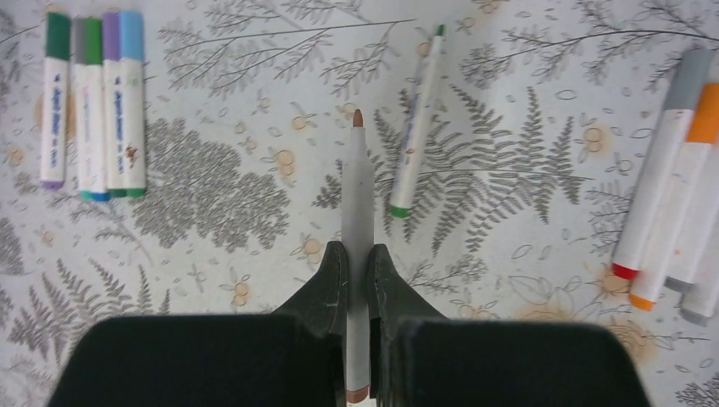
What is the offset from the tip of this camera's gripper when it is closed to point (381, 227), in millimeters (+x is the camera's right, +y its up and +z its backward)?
(12, 6, -81)

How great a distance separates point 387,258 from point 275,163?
140 millimetres

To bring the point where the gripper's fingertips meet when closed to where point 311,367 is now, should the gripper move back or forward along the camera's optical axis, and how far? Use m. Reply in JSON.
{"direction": "back", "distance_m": 0.102}

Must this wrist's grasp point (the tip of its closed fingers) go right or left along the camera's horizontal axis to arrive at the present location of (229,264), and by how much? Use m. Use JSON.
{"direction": "left", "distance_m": 0.092}

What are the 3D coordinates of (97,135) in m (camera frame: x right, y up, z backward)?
(-0.182, 0.050, -0.249)

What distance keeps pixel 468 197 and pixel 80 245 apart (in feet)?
0.93

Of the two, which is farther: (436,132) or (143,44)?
(143,44)

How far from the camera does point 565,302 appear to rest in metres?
0.21

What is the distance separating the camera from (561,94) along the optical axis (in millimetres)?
204

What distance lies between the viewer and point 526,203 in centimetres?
21.3

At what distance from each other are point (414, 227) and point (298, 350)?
0.19 meters

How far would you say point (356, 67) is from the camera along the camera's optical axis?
8.79 inches

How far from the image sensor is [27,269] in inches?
11.25

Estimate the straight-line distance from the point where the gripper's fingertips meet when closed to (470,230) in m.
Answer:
0.10

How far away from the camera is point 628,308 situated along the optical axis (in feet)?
0.68

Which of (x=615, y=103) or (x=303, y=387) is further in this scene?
(x=615, y=103)

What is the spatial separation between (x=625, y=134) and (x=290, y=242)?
20.7 centimetres

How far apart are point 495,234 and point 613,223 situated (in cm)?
6.4

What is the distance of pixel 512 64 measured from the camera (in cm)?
20.7

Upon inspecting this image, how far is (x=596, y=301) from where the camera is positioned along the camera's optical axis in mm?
211

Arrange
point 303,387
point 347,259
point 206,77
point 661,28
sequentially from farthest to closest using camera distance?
point 206,77 → point 661,28 → point 347,259 → point 303,387

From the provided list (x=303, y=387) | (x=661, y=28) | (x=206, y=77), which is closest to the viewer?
(x=303, y=387)

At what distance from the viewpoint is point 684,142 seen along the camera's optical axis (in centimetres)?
18.7

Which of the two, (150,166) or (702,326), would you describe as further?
(150,166)

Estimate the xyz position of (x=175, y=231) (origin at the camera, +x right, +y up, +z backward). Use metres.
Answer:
(-0.132, -0.017, -0.258)

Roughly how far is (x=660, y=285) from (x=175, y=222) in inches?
11.76

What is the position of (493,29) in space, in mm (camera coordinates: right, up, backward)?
(74, 102, -207)
